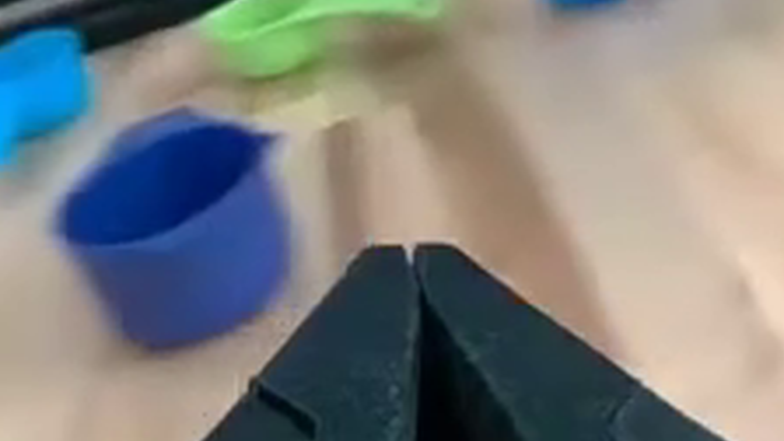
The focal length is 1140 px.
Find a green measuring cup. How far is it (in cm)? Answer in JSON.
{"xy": [264, 29], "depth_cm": 61.2}
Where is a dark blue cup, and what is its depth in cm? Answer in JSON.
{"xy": [215, 253], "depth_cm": 39.5}
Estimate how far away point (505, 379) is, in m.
0.076
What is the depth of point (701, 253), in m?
0.376
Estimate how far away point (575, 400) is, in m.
0.072
